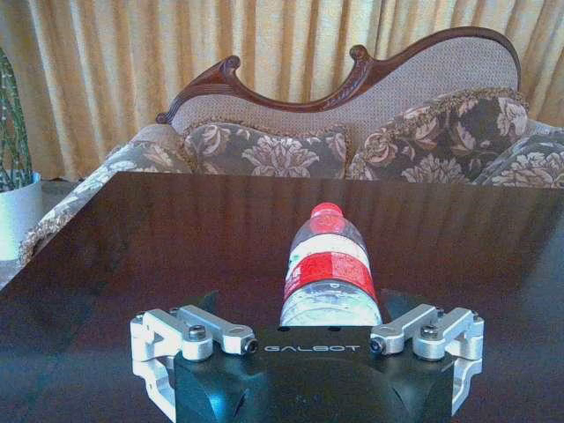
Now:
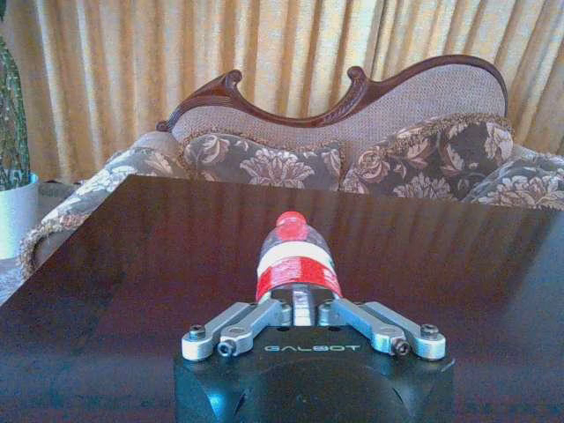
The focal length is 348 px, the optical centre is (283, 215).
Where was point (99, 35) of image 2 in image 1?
[93, 27]
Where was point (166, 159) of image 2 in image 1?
[165, 151]
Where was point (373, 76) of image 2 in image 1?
[377, 54]
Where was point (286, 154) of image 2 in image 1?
[289, 141]
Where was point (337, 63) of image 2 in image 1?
[338, 44]
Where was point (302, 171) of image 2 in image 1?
[307, 157]
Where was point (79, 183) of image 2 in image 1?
[84, 180]
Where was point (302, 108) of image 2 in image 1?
[305, 93]
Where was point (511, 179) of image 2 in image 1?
[527, 156]
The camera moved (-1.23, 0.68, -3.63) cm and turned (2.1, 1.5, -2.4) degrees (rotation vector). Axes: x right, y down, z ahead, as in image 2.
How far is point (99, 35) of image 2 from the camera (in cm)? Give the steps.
Same point in image 1: (93, 27)
Lens distortion: small
Corrected for the turn = (93, 27) rotated by (-2.1, -1.5, 2.4) degrees = (93, 33)
Disparity in x = 93 - 99 = -6 px, too small to triangulate
Estimated depth ≈ 191.2 cm
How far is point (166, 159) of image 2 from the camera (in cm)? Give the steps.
Same point in image 1: (165, 151)
Lens distortion: small
Corrected for the turn = (165, 151) rotated by (-2.1, -1.5, 2.4) degrees = (158, 159)
Disparity in x = 158 - 166 = -8 px, too small to triangulate
Estimated depth ≈ 132.1 cm
